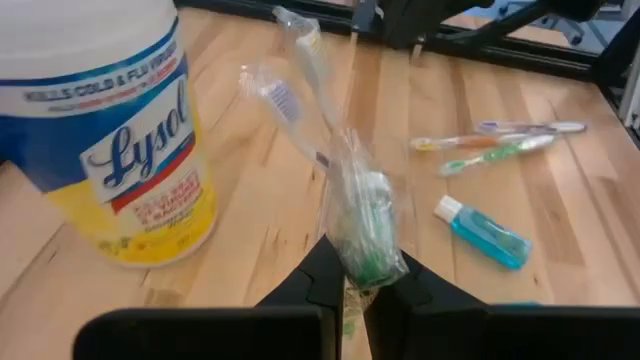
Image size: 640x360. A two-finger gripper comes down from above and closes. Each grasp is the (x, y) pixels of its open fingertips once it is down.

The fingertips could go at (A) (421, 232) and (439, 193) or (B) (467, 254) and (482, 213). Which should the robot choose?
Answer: B

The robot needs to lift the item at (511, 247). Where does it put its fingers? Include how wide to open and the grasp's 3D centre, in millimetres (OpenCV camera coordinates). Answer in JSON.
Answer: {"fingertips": [[466, 262], [524, 232]], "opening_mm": 81, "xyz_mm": [170, 62, 313]}

